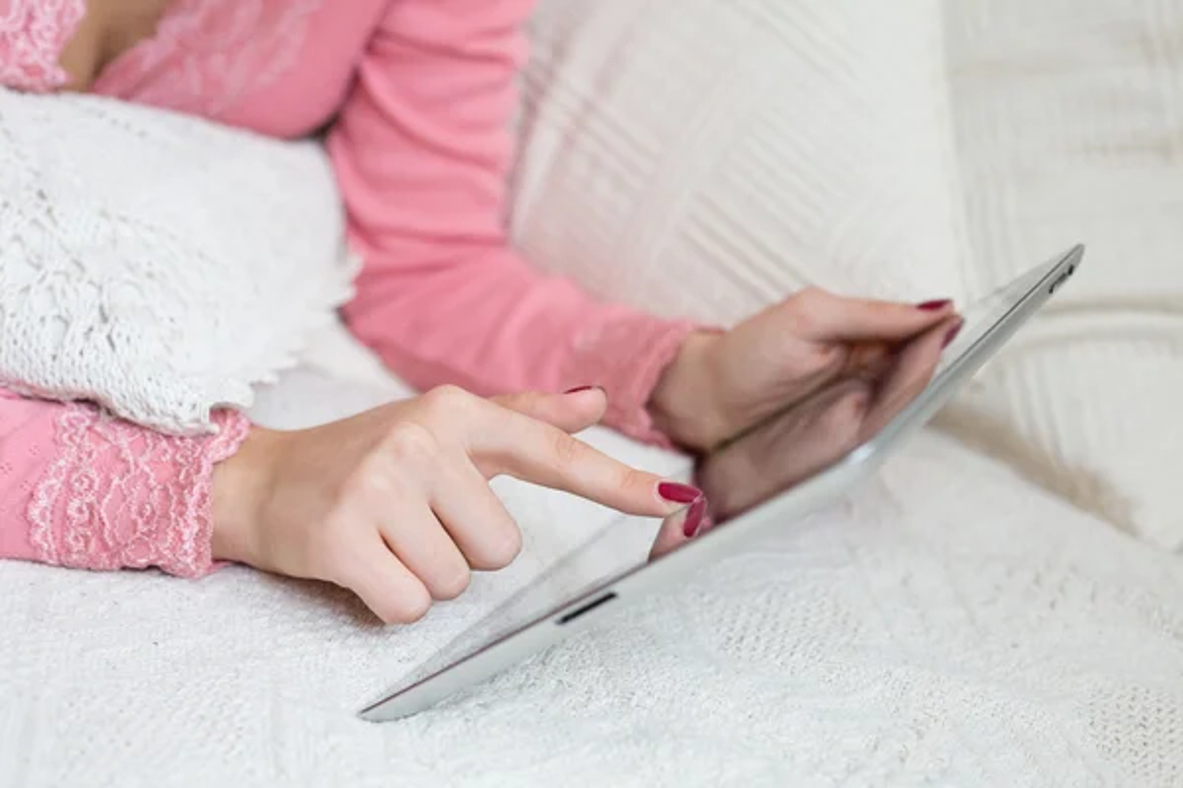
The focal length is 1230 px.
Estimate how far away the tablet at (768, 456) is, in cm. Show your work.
Edge pixels: (358, 715), (1028, 318)
Real size: about 29.9 cm
Size in pixels = sqrt((1028 - 358)^2 + (715 - 318)^2) = 779 px
Depth = focal length * real size / size in pixels = 1230 * 29.9 / 779 = 47.2 cm
